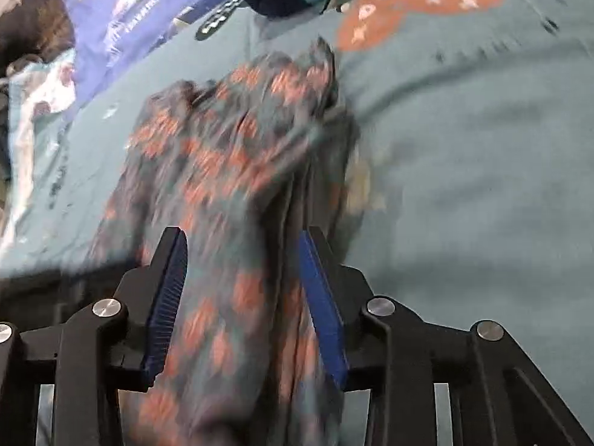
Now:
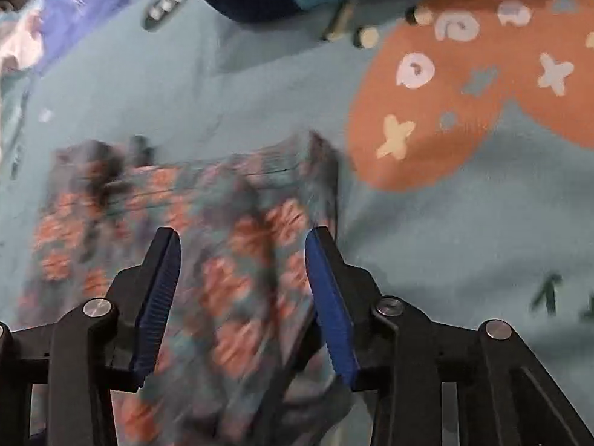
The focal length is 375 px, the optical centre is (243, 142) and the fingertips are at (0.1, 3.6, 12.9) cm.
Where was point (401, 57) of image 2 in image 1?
[360, 8]
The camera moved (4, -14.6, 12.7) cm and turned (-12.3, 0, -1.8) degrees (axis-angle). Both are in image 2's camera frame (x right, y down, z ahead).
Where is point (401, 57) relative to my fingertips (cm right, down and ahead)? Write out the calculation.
In image 1: (360, 8)
Lens distortion: too large to triangulate
Depth by eye ≈ 16.1 cm
Right of the camera ≈ 7.4 cm
Down from the camera ≈ -4.0 cm
Offset = (right, down, depth) - fingertips = (7.4, -4.0, 16.1) - (0.1, 3.6, 12.9) = (7.3, -7.6, 3.2) cm
Between the fingers? no
